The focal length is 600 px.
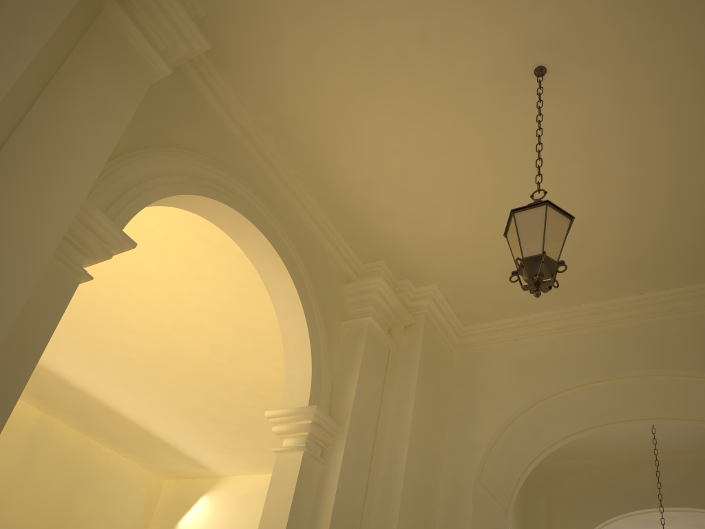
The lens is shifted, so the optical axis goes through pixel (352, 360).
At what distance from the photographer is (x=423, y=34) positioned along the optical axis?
5220 mm

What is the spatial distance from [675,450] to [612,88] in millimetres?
7466

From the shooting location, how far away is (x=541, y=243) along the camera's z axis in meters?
4.05

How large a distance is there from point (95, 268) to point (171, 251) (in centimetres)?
153

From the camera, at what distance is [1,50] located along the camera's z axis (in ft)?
11.3

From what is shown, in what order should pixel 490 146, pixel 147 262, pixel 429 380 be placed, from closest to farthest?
pixel 490 146, pixel 429 380, pixel 147 262

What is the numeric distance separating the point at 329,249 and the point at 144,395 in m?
7.04

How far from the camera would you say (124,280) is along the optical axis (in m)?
9.30

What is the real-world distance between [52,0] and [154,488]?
49.3ft

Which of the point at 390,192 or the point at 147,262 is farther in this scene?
the point at 147,262

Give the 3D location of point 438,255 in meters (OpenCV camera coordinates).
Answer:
(1.07, -1.31, 7.49)

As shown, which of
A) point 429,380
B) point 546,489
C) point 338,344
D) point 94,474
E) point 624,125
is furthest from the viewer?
point 94,474

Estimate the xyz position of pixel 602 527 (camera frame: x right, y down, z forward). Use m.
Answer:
(4.53, 3.02, 10.94)

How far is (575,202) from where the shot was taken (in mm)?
6457

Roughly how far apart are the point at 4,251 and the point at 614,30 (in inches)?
192

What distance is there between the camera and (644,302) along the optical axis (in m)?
7.45

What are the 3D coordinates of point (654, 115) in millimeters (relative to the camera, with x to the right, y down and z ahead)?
(2743, -2229, 5479)

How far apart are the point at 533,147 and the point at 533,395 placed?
123 inches

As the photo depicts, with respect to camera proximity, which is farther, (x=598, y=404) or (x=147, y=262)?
(x=147, y=262)

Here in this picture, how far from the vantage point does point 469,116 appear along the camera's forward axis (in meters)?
5.81

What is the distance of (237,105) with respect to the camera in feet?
19.9

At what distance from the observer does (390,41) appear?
5.32 meters

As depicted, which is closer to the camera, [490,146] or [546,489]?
[490,146]
